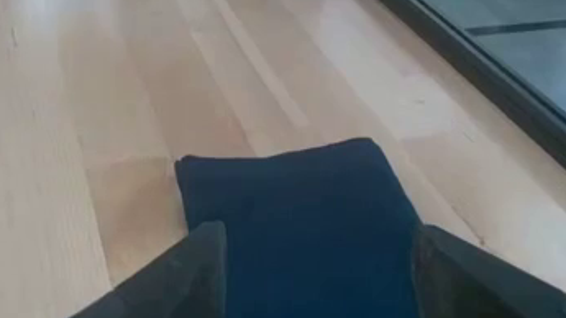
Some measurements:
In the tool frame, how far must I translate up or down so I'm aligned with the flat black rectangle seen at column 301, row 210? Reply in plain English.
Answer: The gripper should go 5 cm down.
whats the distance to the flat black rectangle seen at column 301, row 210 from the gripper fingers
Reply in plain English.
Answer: 15 cm in a straight line.
